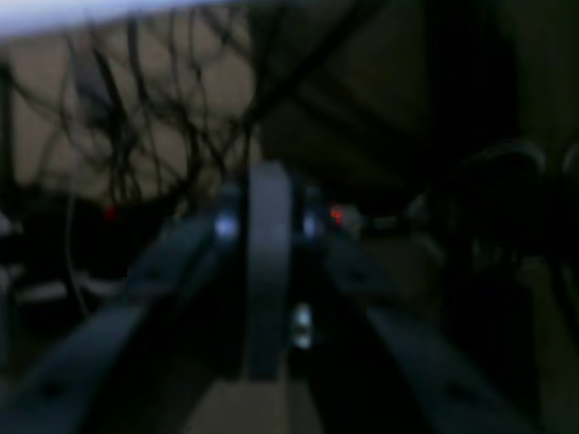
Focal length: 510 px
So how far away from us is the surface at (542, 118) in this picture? Somewhere near 18.4 inches.
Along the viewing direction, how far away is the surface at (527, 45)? About 18.2 inches from the camera.
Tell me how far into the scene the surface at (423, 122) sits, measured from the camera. Estimated at 18.9 inches.
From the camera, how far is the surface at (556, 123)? Close to 18.3 inches.
